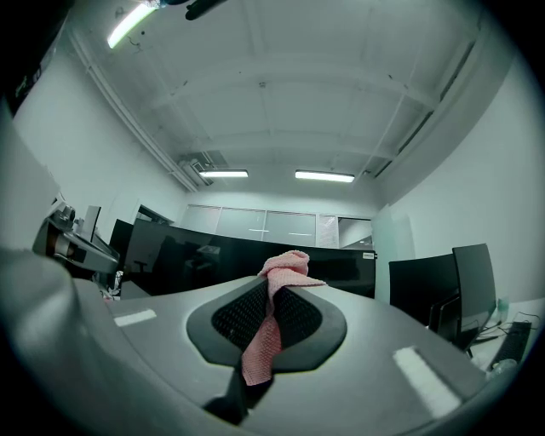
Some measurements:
Operator: how far away is point (x=341, y=180) from the camera in this shot
(Unit: centimetres) Format: JSON
Robot: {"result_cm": 231}
Operator: Find the distance between point (x=229, y=103) and the camera. (Unit: centimetres) Format: JSON
Robot: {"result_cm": 185}
Operator: Measure how far point (x=229, y=103) and point (x=315, y=108) are from each other. (Unit: centimetres) Format: JSON
Robot: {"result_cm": 154}
